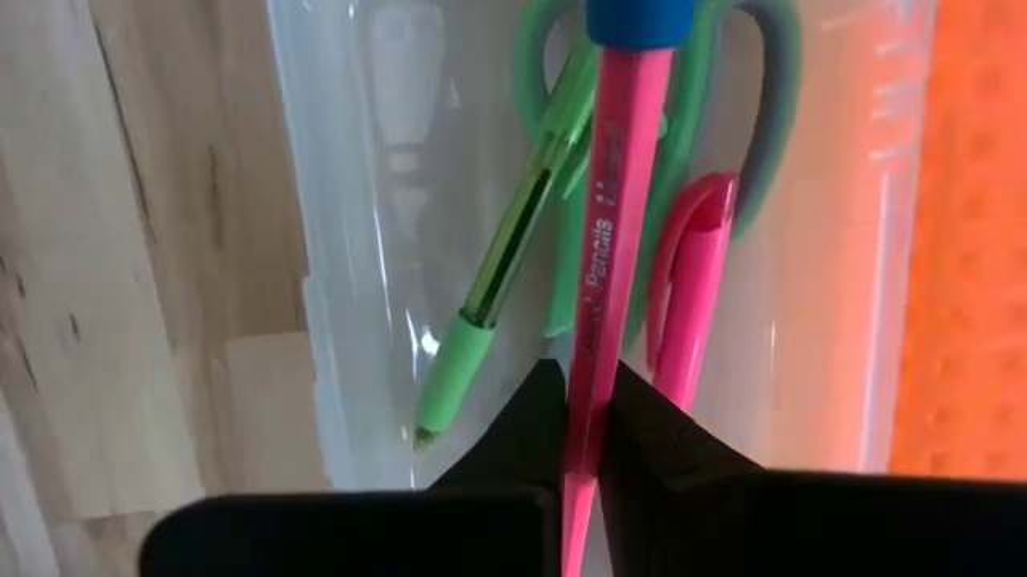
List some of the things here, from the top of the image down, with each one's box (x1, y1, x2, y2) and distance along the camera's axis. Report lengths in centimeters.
1. clear plastic bin: [268, 0, 934, 489]; 13.2 cm
2. green scissors: [514, 0, 802, 345]; 12.3 cm
3. pink pen: [562, 0, 693, 577]; 5.6 cm
4. orange plastic basket: [891, 0, 1027, 479]; 16.4 cm
5. green pen: [414, 40, 599, 449]; 12.1 cm
6. pink pen: [647, 173, 738, 410]; 12.8 cm

